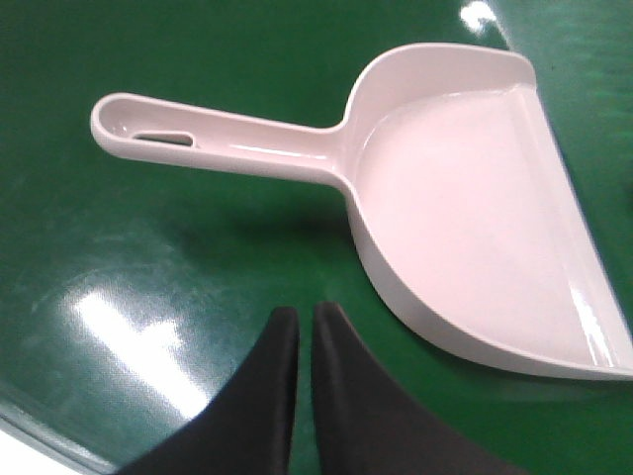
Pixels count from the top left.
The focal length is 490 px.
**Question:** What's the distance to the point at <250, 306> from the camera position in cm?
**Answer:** 28.1 cm

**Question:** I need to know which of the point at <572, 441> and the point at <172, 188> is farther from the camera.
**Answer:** The point at <172, 188>

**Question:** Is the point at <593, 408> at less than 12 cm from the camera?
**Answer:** Nope

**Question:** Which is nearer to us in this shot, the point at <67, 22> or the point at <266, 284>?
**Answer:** The point at <266, 284>

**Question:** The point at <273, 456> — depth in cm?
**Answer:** 8.0 cm

